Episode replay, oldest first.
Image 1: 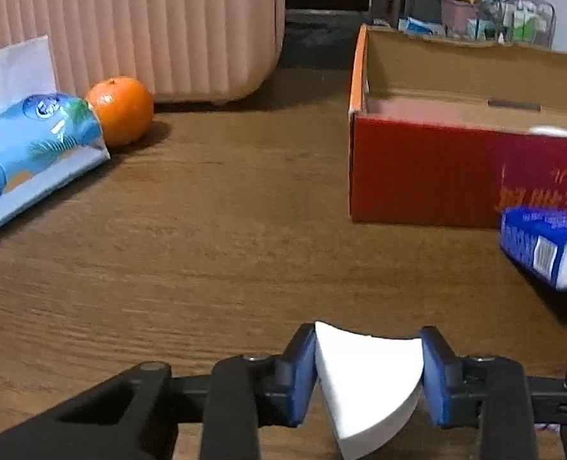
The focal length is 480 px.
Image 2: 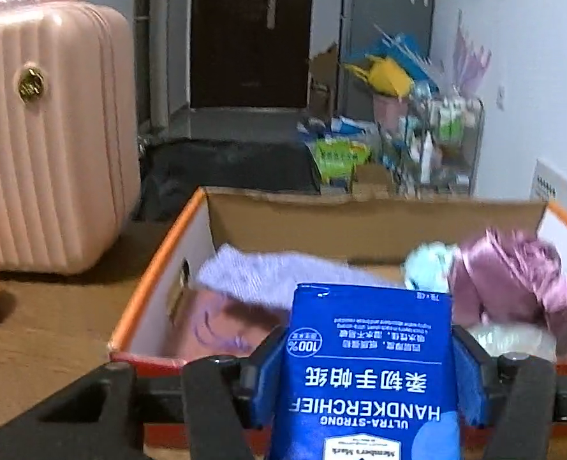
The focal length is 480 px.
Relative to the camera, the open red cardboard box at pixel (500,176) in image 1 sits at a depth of 24.9 cm.
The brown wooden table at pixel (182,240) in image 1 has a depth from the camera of 28.2 cm.
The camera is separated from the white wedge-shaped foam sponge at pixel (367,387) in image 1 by 12.3 cm.
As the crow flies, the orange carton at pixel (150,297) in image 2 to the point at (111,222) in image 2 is 16.8 cm.
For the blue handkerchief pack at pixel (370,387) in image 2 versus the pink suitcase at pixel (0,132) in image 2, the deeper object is the pink suitcase.
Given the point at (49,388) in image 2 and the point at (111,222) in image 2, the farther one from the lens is the point at (111,222) in image 2.
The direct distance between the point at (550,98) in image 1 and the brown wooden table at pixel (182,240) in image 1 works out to 38.7 cm.
